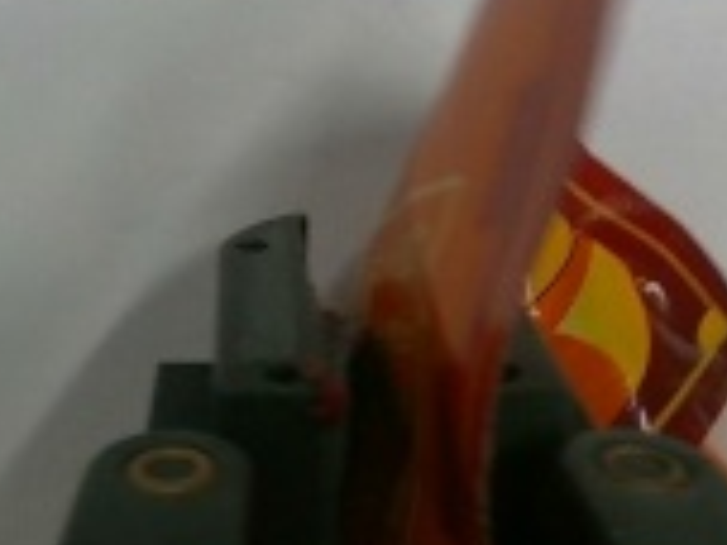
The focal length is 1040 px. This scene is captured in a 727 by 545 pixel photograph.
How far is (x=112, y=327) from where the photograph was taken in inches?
4.59

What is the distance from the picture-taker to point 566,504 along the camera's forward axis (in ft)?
0.237

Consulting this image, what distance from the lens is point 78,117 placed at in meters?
0.122

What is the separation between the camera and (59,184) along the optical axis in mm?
120

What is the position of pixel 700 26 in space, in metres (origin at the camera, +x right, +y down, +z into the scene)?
(0.041, -0.030, 0.132)

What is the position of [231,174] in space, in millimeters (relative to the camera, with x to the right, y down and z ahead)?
(-16, -12, 122)

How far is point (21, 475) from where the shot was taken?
4.41 inches

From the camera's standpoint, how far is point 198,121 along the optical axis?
0.123 metres

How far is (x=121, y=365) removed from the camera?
116 mm

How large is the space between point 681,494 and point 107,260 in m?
0.071

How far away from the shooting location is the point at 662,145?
128mm

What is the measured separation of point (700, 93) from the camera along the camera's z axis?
13.0 cm

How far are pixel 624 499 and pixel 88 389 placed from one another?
0.214 ft

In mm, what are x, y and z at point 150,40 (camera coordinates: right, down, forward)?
(-26, -28, 125)

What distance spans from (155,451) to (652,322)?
4.9 cm

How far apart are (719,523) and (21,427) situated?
0.075 m
